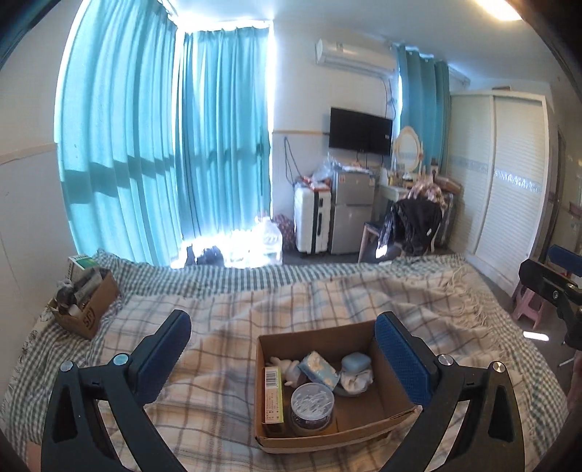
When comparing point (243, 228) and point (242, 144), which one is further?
point (243, 228)

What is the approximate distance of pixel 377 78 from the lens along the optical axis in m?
1.744

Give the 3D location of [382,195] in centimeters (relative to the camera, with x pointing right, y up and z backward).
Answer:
(102.7, 55.0, -209.0)

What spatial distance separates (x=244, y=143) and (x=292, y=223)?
94.7 centimetres

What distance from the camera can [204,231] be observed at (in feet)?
7.652

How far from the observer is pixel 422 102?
5.869 feet

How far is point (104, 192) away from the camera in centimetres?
82.6

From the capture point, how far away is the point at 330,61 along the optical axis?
1580mm

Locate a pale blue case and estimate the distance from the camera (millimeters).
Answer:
(355, 362), 353 millimeters

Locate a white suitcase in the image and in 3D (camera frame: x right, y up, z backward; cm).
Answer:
[313, 225], at (27.1, 20.4, -196.1)

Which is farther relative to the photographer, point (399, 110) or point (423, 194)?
point (399, 110)

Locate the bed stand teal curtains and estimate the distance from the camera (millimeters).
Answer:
[164,145], 1524 millimeters

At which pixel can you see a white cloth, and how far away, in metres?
(355, 381), 0.317 metres

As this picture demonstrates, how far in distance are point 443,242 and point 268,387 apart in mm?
2789

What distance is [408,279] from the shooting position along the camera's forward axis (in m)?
0.503

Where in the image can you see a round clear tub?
(312, 401)

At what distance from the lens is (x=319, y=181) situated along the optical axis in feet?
6.491

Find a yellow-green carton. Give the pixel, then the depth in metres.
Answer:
(273, 396), 0.276 metres

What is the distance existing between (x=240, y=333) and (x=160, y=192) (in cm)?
153.9

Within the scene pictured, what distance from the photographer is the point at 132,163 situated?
1.086 meters

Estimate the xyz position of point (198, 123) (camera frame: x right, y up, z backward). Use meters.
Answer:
(-0.834, 1.234, -1.853)

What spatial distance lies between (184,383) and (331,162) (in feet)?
6.840

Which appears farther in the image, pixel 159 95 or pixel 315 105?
pixel 315 105
